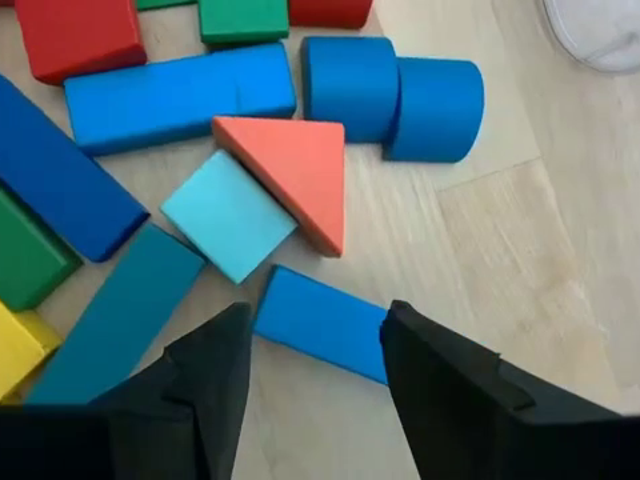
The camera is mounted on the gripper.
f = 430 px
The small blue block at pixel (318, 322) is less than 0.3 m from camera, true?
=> Yep
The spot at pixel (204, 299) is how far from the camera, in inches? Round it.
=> 6 in
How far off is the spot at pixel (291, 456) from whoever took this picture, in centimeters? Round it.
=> 16 cm
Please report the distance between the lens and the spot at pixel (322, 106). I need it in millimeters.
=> 149 mm
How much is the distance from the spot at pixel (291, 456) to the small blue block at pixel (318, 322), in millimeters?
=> 55 mm
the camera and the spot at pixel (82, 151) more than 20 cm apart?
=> Nope
